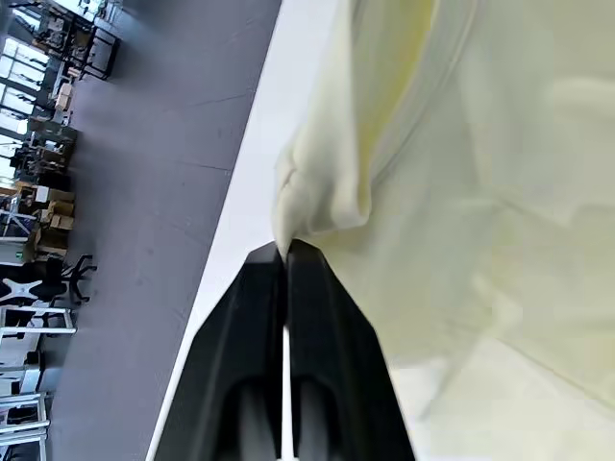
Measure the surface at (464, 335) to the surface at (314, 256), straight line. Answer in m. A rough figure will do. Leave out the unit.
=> 0.14
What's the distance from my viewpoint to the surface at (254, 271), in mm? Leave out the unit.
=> 71
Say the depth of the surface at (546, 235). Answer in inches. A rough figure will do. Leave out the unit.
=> 6
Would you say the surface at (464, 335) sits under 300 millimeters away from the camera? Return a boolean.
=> True
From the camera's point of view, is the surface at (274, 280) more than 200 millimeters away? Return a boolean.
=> False
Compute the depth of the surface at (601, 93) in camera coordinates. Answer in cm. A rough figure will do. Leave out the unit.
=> 15
